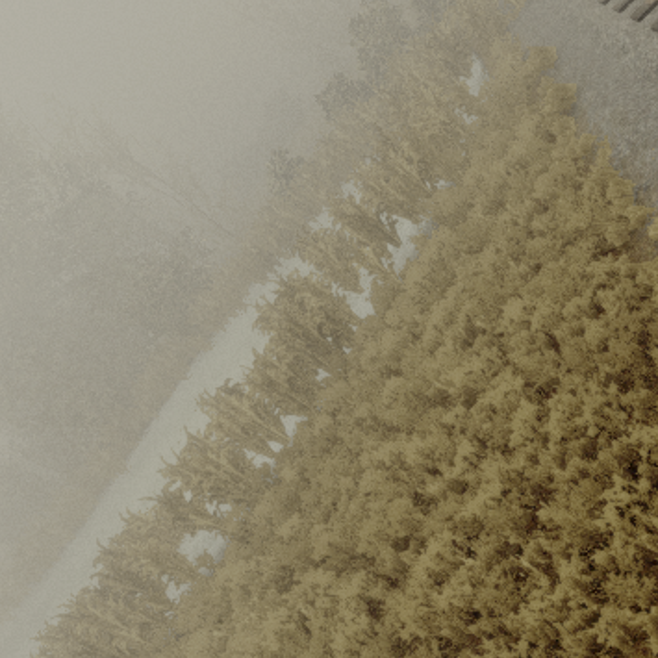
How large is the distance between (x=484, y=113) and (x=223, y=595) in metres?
11.9

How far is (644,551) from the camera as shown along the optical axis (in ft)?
15.7

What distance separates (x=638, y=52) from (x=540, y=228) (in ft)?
10.4

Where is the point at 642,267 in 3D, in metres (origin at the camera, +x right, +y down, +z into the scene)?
(3.71, -0.72, 6.64)

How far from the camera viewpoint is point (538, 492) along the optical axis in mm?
6467

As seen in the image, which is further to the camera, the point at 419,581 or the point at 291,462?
the point at 291,462

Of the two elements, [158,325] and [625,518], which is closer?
[625,518]

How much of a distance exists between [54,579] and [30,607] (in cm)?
248

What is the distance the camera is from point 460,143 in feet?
51.2

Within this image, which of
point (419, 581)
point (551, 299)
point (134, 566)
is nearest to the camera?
point (419, 581)

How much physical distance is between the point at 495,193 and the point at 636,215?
4.54 m

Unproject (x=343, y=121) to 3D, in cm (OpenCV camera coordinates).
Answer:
(77, -816, 2446)

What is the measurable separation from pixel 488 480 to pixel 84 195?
29.9 metres

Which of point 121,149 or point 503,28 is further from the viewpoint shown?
point 121,149

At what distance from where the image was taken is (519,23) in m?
16.5

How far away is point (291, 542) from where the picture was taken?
10.2m

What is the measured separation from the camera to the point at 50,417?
102ft

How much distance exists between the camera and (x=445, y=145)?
1463 cm

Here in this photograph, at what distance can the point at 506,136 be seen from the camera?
40.3 feet

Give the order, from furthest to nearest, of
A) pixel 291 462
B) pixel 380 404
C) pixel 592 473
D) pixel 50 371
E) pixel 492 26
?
pixel 50 371 > pixel 492 26 > pixel 291 462 > pixel 380 404 > pixel 592 473

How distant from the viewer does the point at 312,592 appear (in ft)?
29.2

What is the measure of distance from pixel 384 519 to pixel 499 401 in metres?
2.37

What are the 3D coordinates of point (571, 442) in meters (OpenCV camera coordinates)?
(2.64, 1.23, 6.05)
